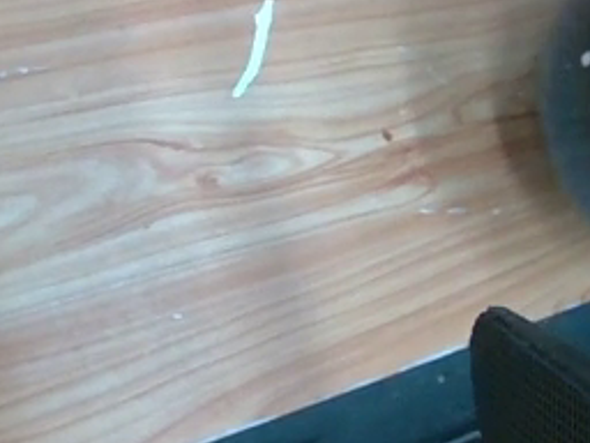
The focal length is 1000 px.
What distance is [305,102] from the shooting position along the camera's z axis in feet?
1.03

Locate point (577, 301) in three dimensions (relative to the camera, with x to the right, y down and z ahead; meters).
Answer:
(0.096, 0.027, 0.357)

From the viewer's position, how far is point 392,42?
330mm

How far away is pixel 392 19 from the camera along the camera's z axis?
1.083 feet

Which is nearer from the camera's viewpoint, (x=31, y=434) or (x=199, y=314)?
(x=31, y=434)

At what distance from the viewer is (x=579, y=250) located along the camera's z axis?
0.36 meters

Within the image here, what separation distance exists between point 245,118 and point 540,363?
0.617 ft

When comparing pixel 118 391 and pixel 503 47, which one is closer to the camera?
pixel 118 391

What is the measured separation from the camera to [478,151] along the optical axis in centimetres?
34.2

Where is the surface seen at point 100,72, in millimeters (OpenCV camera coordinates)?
(-57, -43, 285)

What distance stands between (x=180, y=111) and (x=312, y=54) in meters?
0.05

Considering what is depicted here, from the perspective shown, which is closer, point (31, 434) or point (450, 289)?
point (31, 434)

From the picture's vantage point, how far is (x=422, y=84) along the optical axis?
1.096 feet

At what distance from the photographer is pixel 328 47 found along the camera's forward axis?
319mm

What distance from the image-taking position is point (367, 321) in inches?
12.55

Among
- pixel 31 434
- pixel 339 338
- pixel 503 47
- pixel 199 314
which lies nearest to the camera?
pixel 31 434

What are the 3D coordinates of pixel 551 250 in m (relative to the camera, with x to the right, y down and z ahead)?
(0.086, 0.010, 0.353)

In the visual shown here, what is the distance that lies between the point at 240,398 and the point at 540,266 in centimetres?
11.8

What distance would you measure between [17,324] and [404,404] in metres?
0.13

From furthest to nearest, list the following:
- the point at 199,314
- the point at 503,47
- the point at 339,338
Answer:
the point at 503,47 → the point at 339,338 → the point at 199,314

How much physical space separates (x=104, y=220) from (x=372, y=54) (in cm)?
10.5

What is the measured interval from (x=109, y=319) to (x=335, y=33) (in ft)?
0.38

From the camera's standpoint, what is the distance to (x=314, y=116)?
315 millimetres
